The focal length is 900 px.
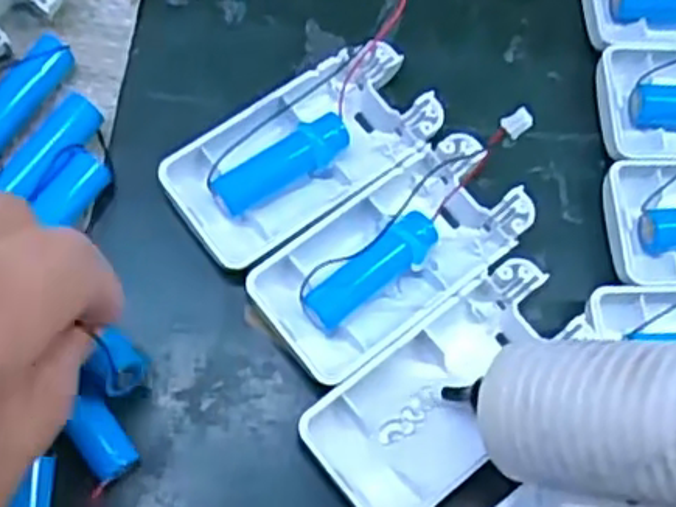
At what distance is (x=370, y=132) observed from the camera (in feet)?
1.040

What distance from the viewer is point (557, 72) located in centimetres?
33.3

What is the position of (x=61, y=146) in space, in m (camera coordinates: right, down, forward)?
(-0.090, -0.035, 0.290)

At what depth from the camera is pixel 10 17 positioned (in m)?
0.314

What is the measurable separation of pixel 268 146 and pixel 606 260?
0.396 ft

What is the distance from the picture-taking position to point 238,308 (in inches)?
11.50

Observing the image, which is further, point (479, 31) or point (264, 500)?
point (479, 31)

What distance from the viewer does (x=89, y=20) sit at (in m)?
0.317

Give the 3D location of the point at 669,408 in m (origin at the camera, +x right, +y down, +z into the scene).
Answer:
(0.073, 0.034, 0.203)

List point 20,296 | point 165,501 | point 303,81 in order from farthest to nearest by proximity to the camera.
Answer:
point 303,81
point 165,501
point 20,296

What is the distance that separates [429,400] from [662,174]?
0.367 feet

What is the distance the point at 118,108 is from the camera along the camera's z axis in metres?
0.309

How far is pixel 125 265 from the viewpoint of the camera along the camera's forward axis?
29.4 centimetres

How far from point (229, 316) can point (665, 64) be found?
0.580 ft

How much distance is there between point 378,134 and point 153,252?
88mm

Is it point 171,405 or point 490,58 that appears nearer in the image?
point 171,405

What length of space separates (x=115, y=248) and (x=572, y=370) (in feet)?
0.497

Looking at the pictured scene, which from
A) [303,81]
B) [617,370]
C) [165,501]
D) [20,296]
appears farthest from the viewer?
[303,81]

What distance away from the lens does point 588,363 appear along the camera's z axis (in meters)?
0.225

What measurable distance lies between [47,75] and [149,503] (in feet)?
0.475

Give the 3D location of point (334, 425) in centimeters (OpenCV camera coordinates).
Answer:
(-0.1, 5.3, 27.9)

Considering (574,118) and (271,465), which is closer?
(271,465)

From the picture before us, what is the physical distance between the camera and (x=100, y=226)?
296mm
